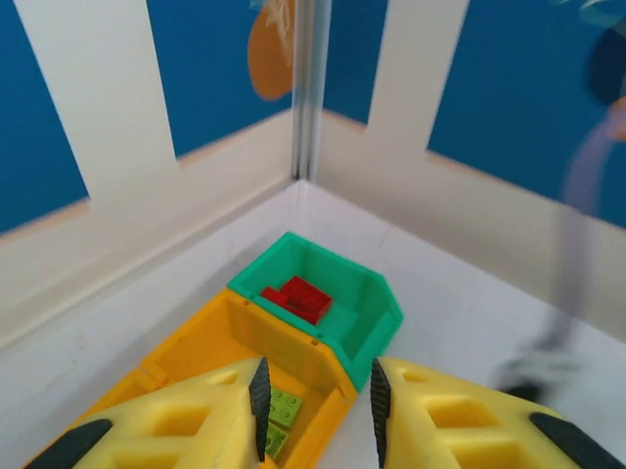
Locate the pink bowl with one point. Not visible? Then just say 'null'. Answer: null
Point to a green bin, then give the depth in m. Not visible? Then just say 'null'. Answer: <386, 303>, 0.469 m
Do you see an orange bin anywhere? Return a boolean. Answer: True
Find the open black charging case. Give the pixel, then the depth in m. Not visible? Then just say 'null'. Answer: null
